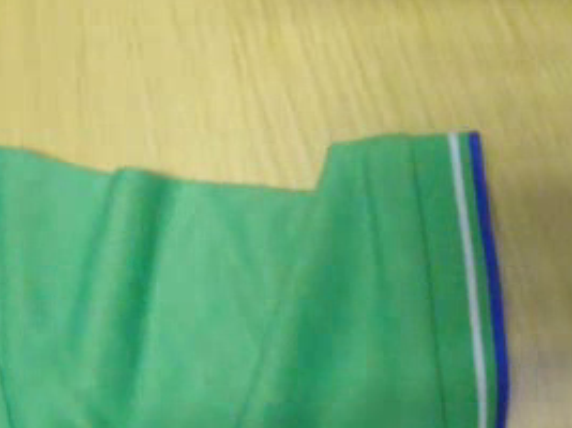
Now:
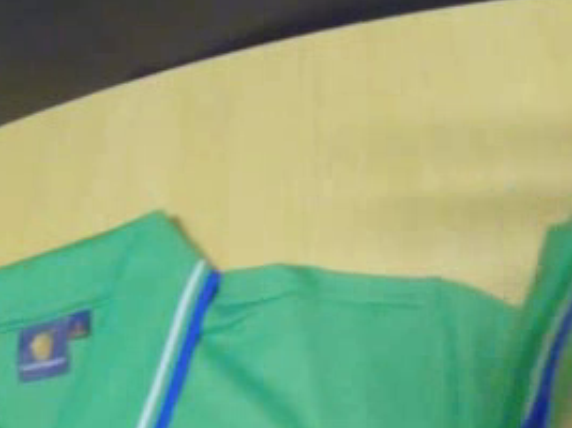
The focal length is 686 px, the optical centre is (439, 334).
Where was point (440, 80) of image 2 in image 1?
out of view
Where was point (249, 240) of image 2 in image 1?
out of view
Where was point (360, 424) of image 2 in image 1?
out of view
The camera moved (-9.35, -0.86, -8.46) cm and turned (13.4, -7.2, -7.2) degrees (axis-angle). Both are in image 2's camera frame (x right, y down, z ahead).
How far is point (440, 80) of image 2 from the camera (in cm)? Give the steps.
Same point in image 1: out of view, so can't triangulate
Estimated depth ~ 28.7 cm
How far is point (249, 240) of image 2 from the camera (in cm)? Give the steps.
Same point in image 1: out of view, so can't triangulate
Estimated depth ~ 26.8 cm
